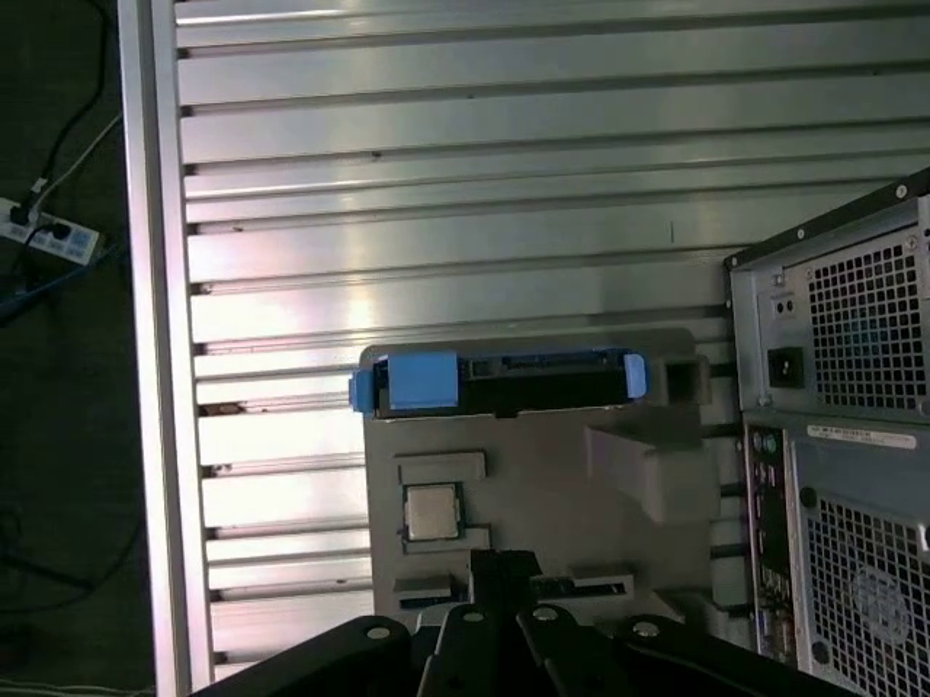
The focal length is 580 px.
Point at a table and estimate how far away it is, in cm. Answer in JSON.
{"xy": [436, 145], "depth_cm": 38.7}
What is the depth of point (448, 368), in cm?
21.8
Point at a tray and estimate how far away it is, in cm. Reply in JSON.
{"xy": [581, 510], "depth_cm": 36.8}
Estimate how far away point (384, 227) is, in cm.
38.3
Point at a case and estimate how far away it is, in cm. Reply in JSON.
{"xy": [843, 436], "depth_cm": 27.4}
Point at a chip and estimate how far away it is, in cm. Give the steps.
Position in the image: (425, 513)
Endpoints: (406, 514), (460, 511)
Apparent size = √((460 - 406)² + (514 - 511)²) = 54 px
Real size ≈ 3.3 cm
Depth = focal length × real size / apparent size = 580 × 3.3 / 54 = 35.4 cm
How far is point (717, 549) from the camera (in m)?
0.378
